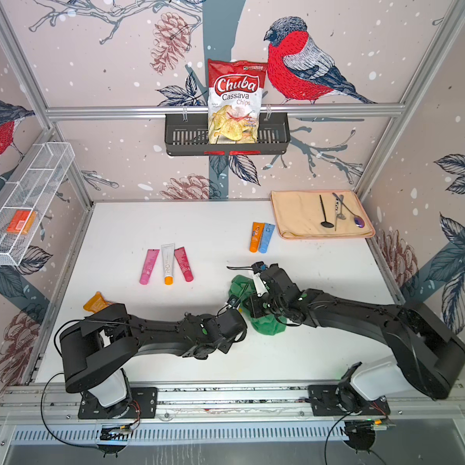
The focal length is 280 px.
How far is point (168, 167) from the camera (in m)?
1.16
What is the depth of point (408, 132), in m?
0.99
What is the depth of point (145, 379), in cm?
79.9
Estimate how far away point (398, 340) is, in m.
0.44
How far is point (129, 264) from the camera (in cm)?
102.0
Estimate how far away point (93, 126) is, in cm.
101.5
